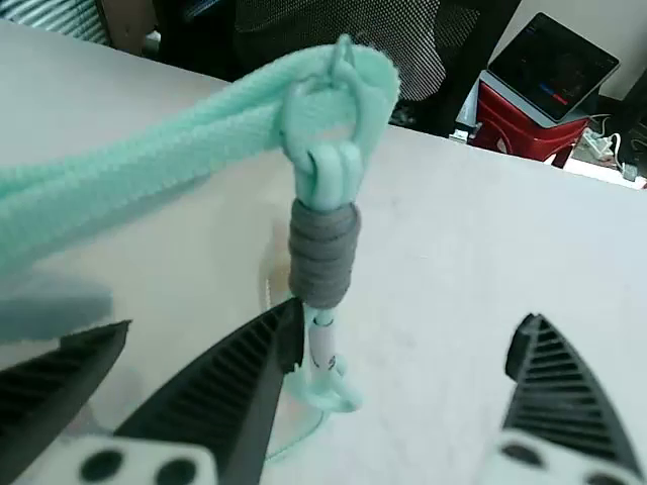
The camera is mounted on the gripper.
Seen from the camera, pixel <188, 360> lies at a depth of 28.3 cm.
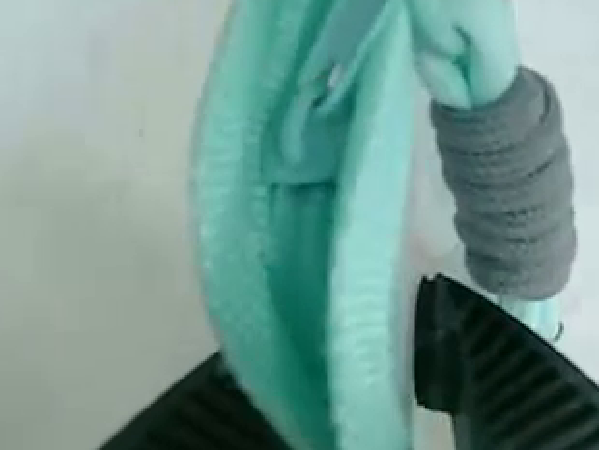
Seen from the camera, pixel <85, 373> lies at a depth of 25.8 cm.
